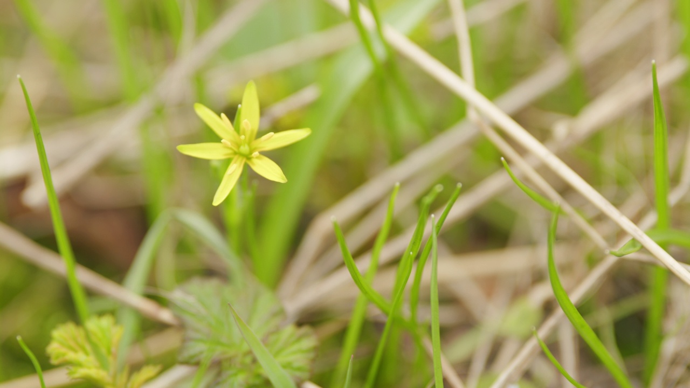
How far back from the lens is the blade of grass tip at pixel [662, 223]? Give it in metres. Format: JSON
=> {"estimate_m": 0.118}
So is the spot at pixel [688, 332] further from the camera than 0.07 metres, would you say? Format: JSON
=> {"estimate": true}
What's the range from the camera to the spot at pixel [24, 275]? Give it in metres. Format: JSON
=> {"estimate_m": 0.165}
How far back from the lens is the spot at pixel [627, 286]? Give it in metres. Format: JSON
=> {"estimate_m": 0.154}
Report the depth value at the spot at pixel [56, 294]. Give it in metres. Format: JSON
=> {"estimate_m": 0.162}
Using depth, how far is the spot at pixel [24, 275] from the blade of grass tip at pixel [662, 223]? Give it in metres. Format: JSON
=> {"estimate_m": 0.137}
